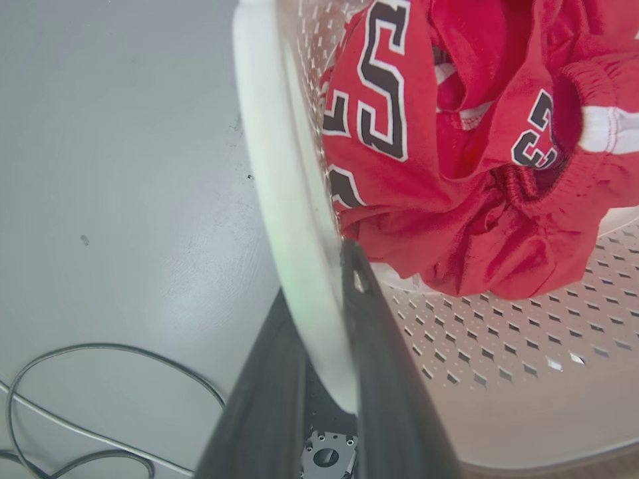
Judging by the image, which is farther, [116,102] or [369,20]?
[116,102]

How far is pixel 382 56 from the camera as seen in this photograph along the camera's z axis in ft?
0.544

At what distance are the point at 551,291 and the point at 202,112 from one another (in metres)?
0.387

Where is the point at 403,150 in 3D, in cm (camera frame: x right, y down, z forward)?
(4.7, -5.1, 18.2)

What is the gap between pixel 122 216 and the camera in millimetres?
410

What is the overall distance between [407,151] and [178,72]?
1.037 ft

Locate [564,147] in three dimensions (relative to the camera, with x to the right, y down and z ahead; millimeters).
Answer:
(150, -57, 188)

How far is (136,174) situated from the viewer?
0.395 metres

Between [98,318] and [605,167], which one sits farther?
[98,318]

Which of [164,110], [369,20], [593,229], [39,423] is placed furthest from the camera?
[39,423]

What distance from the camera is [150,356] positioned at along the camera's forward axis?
45.0 centimetres

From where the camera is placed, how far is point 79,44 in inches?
14.71

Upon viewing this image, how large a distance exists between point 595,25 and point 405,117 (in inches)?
5.23

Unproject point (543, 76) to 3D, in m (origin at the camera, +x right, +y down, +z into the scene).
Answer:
(0.127, -0.093, 0.172)

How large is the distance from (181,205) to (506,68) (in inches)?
14.18

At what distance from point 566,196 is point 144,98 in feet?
1.388

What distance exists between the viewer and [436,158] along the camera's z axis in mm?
180

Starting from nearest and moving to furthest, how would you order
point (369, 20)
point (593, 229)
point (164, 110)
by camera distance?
point (369, 20) < point (593, 229) < point (164, 110)

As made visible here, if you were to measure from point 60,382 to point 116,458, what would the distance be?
0.474 ft

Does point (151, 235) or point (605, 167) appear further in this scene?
point (151, 235)

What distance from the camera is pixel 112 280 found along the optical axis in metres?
0.430

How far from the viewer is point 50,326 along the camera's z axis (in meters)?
0.445

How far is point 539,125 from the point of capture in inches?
7.17
